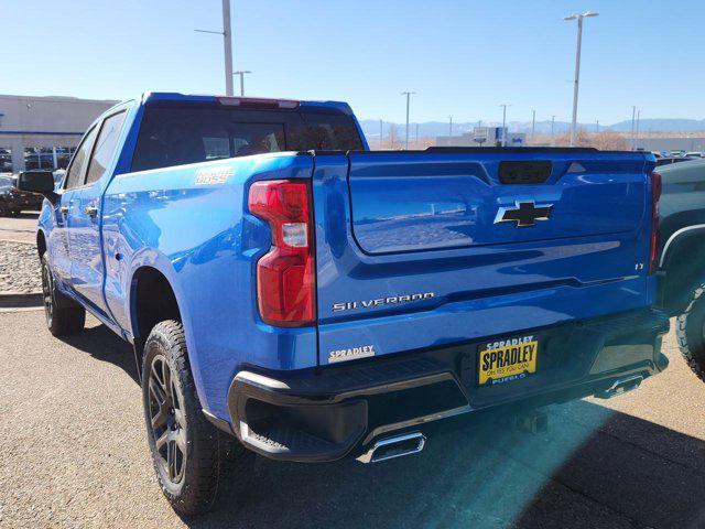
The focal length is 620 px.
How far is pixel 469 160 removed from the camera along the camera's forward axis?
2.45 metres

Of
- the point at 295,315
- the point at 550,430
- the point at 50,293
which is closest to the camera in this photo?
the point at 295,315

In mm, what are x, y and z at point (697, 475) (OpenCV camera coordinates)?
(1841, 1125, 3291)

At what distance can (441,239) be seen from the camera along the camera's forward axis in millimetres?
2400

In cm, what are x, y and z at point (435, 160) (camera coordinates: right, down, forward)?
(32, -40, 237)

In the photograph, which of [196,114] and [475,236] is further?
[196,114]

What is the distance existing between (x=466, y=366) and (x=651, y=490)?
55.9 inches

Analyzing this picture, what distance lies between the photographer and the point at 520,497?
3096 millimetres

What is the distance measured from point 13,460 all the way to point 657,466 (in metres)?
3.65

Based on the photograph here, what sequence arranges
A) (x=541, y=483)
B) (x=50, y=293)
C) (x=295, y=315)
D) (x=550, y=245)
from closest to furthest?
(x=295, y=315) → (x=550, y=245) → (x=541, y=483) → (x=50, y=293)

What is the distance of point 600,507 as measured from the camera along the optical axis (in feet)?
9.80

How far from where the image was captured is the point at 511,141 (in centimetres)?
6009

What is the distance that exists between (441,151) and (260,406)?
120cm

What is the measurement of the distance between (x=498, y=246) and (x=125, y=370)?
373 centimetres

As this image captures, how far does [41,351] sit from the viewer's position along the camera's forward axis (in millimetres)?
5770

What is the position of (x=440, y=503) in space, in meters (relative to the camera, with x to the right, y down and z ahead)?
(0.44, 1.19, 3.07)

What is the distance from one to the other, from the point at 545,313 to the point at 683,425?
1873 millimetres

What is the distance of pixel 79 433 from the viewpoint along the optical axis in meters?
3.94

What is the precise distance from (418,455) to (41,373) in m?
3.34

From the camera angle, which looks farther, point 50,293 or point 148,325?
point 50,293

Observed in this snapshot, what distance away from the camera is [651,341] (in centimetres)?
302

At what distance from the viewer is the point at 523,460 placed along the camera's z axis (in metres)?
3.50

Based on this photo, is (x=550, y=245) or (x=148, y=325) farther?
(x=148, y=325)
